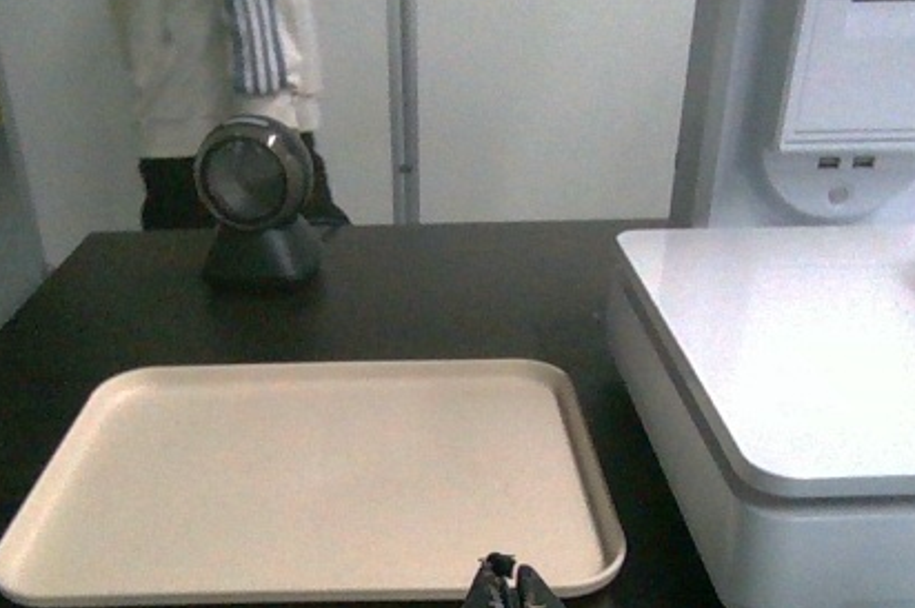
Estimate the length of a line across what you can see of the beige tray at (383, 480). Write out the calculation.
Physical span ≈ 30.2 cm
Opposite edges: (34, 488), (601, 476)
Span in the image = sqrt((601 - 34)^2 + (488 - 476)^2) = 567 px
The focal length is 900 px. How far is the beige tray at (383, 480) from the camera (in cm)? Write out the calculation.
Distance from the camera = focal length * physical span / span in the image = 900 * 30.2 / 567 = 47.9 cm
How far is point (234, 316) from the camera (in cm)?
69.0
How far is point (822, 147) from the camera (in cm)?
59.2
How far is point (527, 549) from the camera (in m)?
0.435
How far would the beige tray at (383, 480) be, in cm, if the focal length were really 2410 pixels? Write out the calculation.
Distance from the camera = focal length * physical span / span in the image = 2410 * 30.2 / 567 = 128.4 cm
